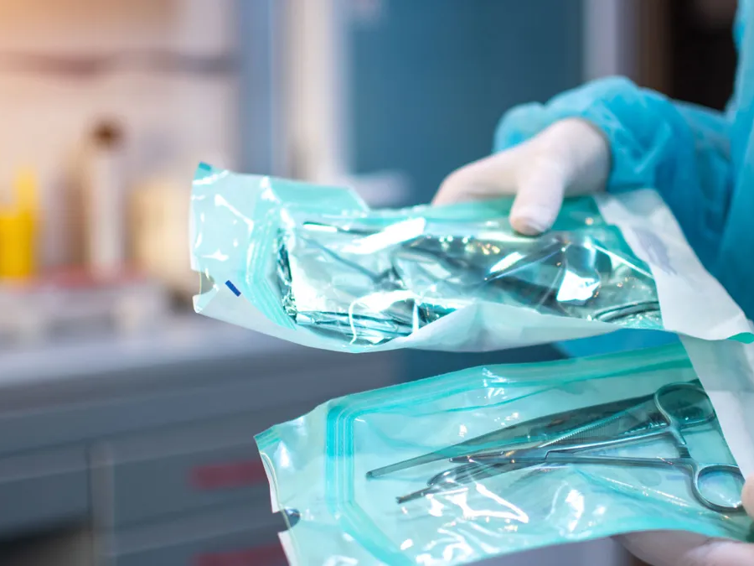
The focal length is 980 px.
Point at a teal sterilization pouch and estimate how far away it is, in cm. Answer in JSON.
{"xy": [529, 457], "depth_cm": 42.9}
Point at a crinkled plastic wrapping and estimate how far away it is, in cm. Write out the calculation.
Position in the image: (440, 270)
Edge pixels: (194, 254), (730, 298)
Apparent size = √((730 − 194)² + (298 − 254)²) = 538 px
Real size ≈ 26.4 cm
Distance from the camera = focal length × real size ÷ apparent size = 980 × 26.4 ÷ 538 = 48.1 cm
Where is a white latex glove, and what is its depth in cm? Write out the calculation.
Position in the image: (536, 174)
Edge pixels: (432, 203), (609, 152)
Apparent size = √((609 − 432)² + (203 − 152)²) = 184 px
Real size ≈ 10.2 cm
Distance from the camera = focal length × real size ÷ apparent size = 980 × 10.2 ÷ 184 = 54.3 cm
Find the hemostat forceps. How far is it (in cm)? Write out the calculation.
Position in the image: (635, 437)
Edge pixels: (454, 459), (737, 467)
Apparent size = √((737 − 454)² + (467 − 459)²) = 283 px
Real size ≈ 12.5 cm
Distance from the camera = focal length × real size ÷ apparent size = 980 × 12.5 ÷ 283 = 43.3 cm
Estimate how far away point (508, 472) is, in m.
0.42
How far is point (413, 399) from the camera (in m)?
0.45
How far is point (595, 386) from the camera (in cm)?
46.4
